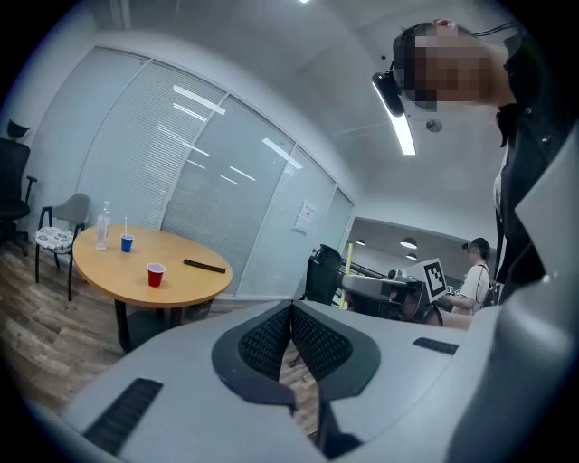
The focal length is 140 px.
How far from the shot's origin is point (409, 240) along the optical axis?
10.943 feet

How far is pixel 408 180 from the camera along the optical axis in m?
2.415

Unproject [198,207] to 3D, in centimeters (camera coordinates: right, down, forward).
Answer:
(-96.4, -26.5, 126.6)

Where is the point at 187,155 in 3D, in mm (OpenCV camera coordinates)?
(-1028, -781, 1068)

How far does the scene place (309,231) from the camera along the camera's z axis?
234.4 cm

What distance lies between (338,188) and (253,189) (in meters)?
1.783

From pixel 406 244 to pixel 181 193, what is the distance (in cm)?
517.0

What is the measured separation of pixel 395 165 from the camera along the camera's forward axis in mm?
2449

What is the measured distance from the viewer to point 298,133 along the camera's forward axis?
179.1 cm

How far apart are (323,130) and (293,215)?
164.8cm

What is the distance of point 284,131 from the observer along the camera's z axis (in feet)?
5.277

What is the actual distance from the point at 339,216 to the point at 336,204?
0.305 metres

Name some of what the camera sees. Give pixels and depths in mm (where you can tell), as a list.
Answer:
- flat black bar [205,267]: 756 mm
- red cup [156,274]
- round wooden table [99,267]
- straw [126,227]
- clear bottle [104,226]
- seated person [474,270]

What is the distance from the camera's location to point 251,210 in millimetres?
1631

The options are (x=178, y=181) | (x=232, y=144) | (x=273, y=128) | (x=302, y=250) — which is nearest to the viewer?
(x=178, y=181)

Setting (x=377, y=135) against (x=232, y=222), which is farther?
(x=377, y=135)

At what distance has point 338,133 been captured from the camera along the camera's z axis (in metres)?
2.156

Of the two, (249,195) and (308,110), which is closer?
(249,195)
